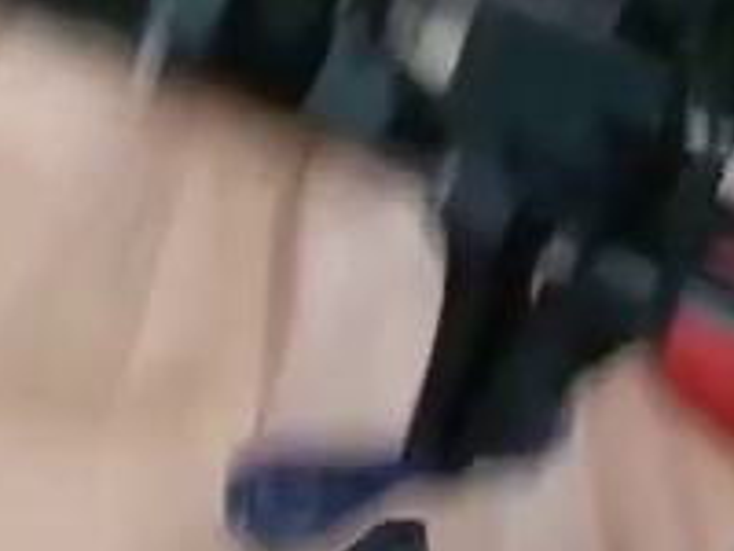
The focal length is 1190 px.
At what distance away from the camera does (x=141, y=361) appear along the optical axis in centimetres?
42.7

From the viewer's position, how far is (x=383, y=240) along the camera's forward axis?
55.6 centimetres

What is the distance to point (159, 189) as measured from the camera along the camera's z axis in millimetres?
523

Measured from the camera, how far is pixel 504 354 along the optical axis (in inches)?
12.91

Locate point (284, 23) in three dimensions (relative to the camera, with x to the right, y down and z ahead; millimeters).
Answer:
(-38, -121, 600)

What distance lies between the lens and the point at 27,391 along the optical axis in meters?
0.398

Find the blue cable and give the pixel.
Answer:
[306, 483]

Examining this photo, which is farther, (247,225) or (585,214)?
(247,225)

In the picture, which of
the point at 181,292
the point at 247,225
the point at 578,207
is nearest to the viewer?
the point at 578,207

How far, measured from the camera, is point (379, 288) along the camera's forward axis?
52.2 cm

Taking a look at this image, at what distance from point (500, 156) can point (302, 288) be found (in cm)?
19.7

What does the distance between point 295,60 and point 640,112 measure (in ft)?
1.172

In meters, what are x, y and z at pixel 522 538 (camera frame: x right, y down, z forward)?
(0.057, 0.095, 0.421)

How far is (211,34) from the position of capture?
0.608 metres

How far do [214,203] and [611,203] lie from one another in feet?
0.822

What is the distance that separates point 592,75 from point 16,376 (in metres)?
0.222

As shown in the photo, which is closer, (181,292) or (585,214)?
(585,214)

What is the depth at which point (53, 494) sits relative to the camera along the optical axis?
0.365 meters
